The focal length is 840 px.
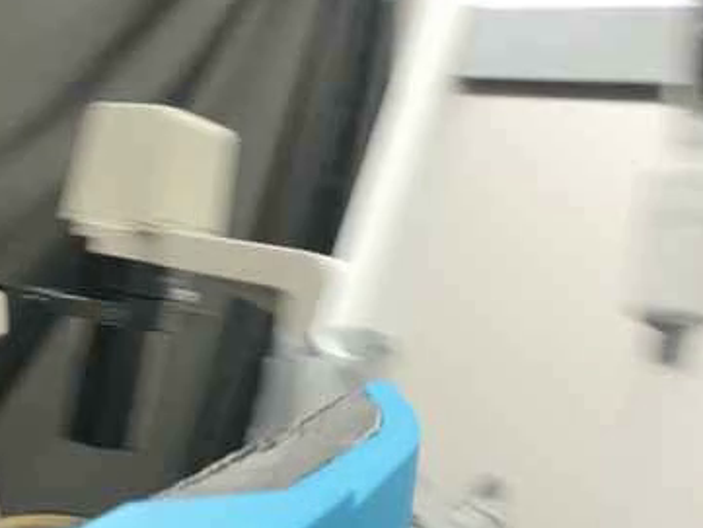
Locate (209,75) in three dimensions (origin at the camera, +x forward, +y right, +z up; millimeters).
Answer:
(1601, -269, 357)

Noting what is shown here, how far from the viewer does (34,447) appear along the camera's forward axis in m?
1.201

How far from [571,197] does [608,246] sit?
83mm

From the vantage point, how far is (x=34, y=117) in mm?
1354

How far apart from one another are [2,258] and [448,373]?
2.403 feet

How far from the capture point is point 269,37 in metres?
1.642

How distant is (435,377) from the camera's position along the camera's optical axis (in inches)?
49.47

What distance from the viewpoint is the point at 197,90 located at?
158.1 centimetres

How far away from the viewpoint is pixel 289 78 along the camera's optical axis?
1662 millimetres

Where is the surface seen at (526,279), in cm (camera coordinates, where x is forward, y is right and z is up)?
(120.9, 24.0, -2.3)

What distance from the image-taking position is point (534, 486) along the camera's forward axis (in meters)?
1.155

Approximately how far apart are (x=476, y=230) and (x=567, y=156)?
0.158 m

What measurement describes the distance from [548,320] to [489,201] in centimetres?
19.0

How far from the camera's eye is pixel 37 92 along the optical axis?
135.5cm

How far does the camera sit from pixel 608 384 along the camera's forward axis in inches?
44.65

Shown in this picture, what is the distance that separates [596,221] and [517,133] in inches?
6.72

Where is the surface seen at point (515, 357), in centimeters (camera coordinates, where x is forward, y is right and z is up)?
(120.2, 22.4, -13.1)
